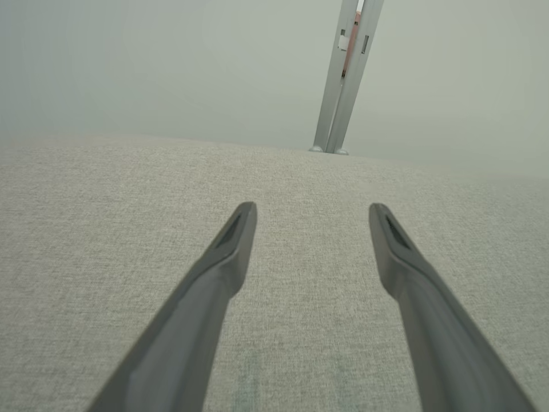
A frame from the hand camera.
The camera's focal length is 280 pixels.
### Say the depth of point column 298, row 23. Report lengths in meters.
0.525

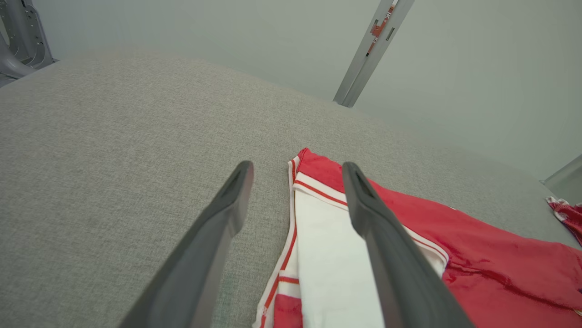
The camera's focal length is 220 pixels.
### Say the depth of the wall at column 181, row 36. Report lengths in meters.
0.645

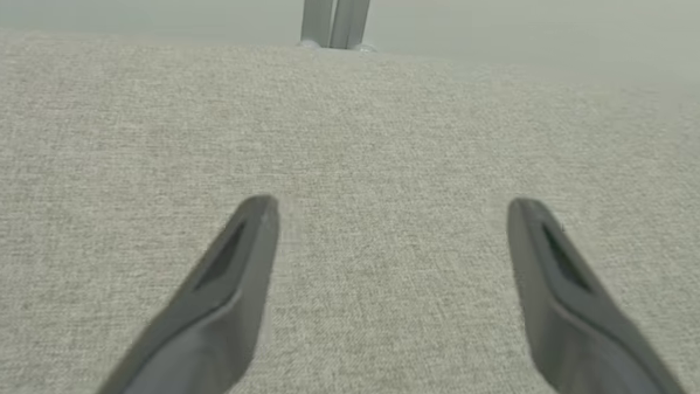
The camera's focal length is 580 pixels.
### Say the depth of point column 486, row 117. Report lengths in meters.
0.311

